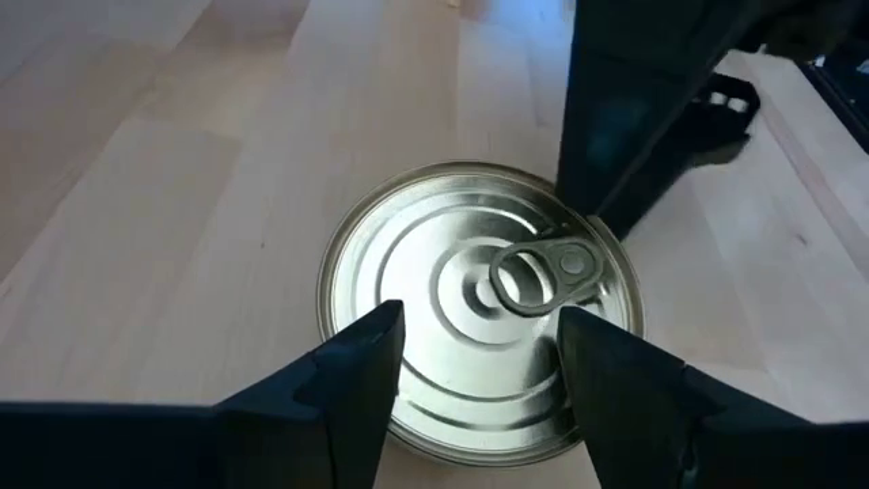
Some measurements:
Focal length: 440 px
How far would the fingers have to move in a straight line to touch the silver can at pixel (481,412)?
0.8 inches
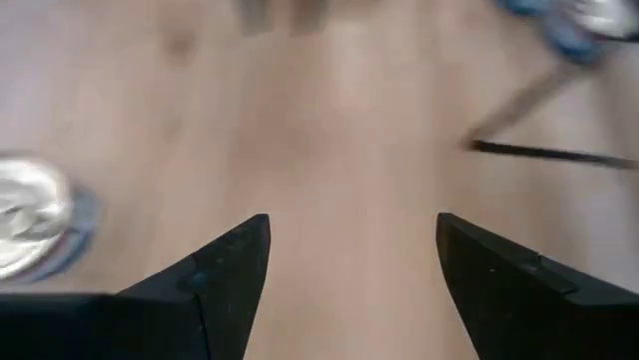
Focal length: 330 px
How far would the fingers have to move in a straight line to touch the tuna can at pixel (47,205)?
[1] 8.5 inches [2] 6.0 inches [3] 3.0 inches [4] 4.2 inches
[1]
